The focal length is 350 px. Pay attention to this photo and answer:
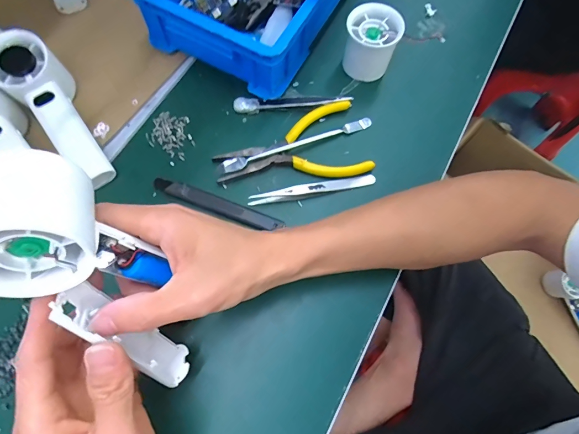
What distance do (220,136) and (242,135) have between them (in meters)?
0.024

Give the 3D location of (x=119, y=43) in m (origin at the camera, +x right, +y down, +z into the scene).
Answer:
(-0.231, -0.235, 0.474)

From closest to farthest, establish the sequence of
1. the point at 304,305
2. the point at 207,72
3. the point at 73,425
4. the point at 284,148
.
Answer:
1. the point at 73,425
2. the point at 304,305
3. the point at 284,148
4. the point at 207,72

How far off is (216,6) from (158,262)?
29.0 centimetres

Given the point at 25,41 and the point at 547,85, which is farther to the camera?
the point at 547,85

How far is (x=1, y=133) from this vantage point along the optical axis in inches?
12.62

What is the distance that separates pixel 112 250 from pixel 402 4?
43.1 centimetres

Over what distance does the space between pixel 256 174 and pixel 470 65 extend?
0.887 feet

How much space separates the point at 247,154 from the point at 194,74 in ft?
0.405

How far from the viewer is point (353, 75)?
39.0cm

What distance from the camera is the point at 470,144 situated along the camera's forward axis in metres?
0.930

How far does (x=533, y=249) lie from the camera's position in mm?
290

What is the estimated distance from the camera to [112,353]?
20.1 centimetres

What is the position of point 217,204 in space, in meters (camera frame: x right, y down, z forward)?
(-0.068, -0.012, 0.330)

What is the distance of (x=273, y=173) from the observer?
34.5 cm

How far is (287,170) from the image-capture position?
345 millimetres

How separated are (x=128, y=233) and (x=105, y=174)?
148 millimetres

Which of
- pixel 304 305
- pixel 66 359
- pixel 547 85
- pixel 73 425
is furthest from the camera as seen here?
pixel 547 85

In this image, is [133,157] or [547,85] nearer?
[133,157]

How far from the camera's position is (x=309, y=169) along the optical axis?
1.123 ft

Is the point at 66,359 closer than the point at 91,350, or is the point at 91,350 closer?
the point at 91,350

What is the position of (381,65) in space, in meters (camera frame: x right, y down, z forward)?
(0.100, -0.164, 0.379)

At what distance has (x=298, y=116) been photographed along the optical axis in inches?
14.52
